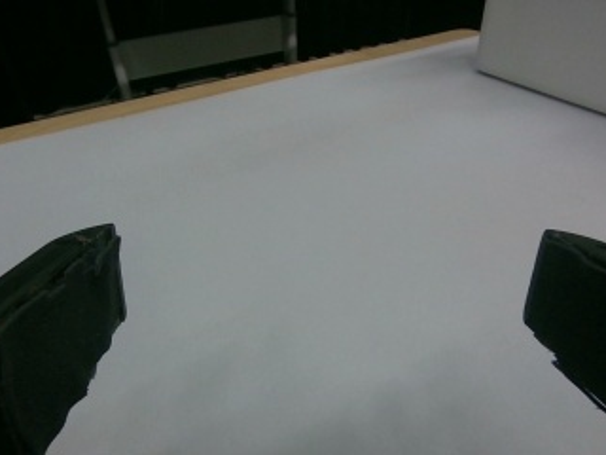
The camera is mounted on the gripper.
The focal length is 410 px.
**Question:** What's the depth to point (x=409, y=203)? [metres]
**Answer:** 0.277 m

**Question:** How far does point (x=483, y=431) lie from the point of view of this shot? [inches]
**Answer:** 6.3 in

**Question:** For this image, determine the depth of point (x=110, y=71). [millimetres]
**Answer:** 1629 mm

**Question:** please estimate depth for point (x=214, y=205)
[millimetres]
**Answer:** 275 mm

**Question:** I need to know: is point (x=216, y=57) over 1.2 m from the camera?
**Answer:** Yes

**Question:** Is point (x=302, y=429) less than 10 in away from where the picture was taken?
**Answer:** Yes

